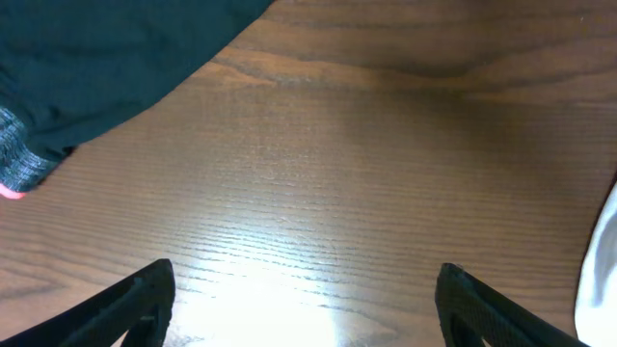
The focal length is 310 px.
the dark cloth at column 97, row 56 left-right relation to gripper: left
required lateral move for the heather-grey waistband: left
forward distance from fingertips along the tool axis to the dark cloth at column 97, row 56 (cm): 19.8
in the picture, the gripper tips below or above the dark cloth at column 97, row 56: below
